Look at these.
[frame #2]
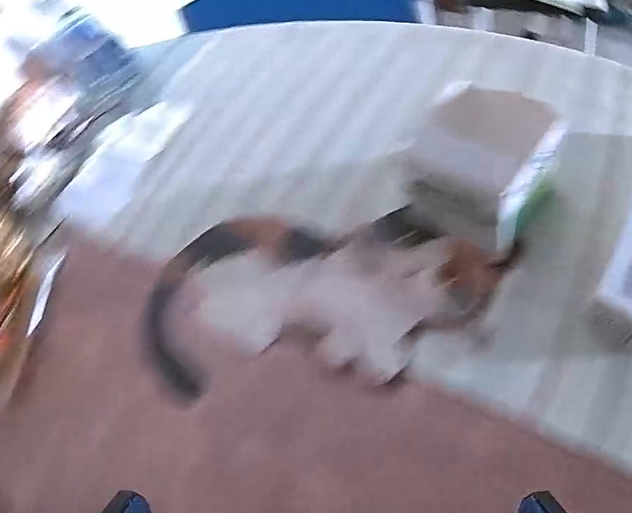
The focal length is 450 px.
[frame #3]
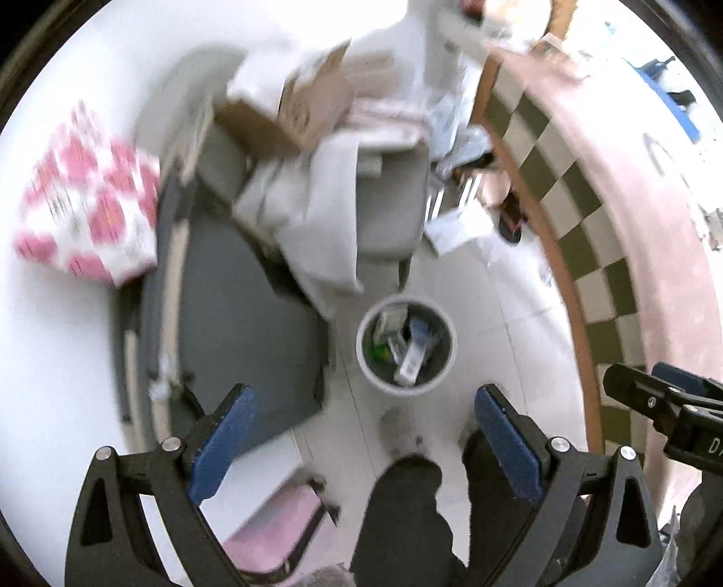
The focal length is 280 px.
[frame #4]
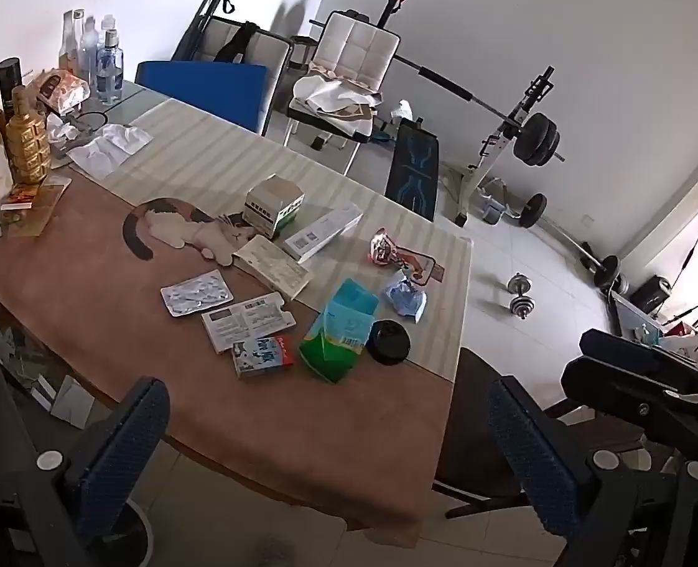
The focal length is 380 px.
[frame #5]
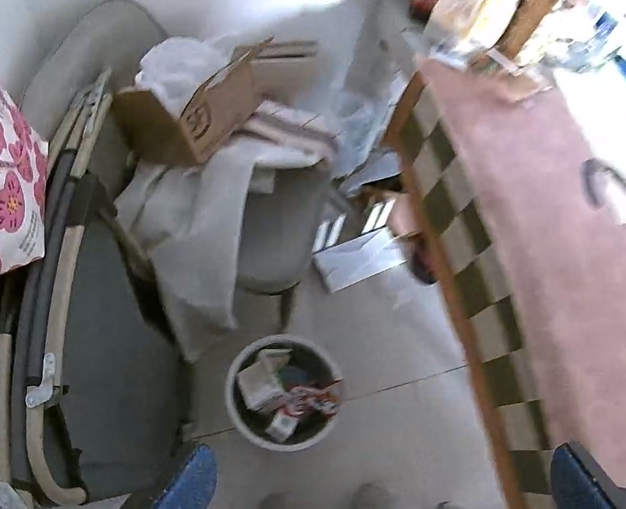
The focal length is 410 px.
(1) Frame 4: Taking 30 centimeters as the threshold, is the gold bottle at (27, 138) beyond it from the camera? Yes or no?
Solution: Yes.
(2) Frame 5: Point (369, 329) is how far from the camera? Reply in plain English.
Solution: The distance between the camera and point (369, 329) comes out to 116.4 centimeters.
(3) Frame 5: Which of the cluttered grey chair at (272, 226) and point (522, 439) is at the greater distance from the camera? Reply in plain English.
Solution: Of the cluttered grey chair at (272, 226) and point (522, 439), the camera is farther from the cluttered grey chair at (272, 226).
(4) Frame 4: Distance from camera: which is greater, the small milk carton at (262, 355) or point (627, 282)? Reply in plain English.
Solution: Between the small milk carton at (262, 355) and point (627, 282), the object deeper in the scene is point (627, 282).
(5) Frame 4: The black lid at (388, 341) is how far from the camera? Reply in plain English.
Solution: The estimated depth of the black lid at (388, 341) from the camera is 69.1 centimeters.
